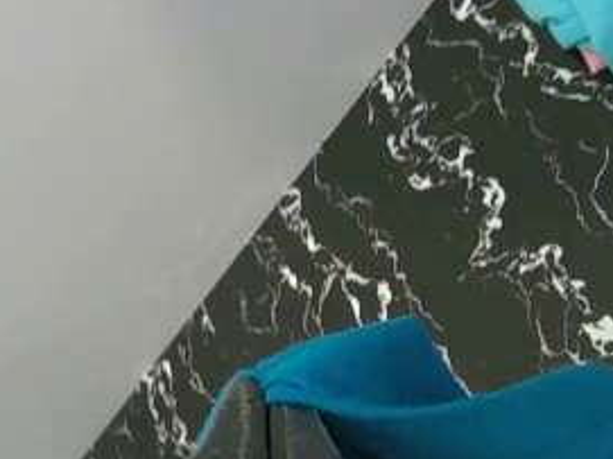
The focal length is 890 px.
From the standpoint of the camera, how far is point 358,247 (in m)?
0.688

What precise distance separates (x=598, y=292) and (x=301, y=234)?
29.5cm

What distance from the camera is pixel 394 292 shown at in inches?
25.14

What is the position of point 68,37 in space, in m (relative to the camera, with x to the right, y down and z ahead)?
(-0.174, -0.140, 0.654)

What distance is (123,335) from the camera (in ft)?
2.681

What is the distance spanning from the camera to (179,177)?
0.750 metres

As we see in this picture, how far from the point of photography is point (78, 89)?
0.678 m

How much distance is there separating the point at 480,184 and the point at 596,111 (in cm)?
9.0

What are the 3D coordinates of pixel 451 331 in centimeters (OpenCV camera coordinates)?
(9.5, 6.7, 58.3)

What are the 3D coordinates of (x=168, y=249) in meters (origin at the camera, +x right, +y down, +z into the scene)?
(-0.123, 0.019, 0.784)

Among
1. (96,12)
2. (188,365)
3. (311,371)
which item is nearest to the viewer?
(311,371)

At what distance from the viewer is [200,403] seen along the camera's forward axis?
0.763 meters

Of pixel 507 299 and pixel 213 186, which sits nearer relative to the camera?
pixel 507 299

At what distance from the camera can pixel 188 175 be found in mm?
752

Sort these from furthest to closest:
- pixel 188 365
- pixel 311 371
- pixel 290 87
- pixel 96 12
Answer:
pixel 188 365, pixel 290 87, pixel 96 12, pixel 311 371

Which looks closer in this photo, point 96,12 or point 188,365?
point 96,12

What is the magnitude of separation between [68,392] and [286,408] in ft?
2.443

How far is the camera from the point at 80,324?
0.793m

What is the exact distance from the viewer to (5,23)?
2.076ft

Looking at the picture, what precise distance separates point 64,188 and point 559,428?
2.005ft

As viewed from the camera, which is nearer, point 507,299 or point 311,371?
point 311,371

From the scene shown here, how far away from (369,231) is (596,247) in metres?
0.201

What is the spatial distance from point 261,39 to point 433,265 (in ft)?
0.765
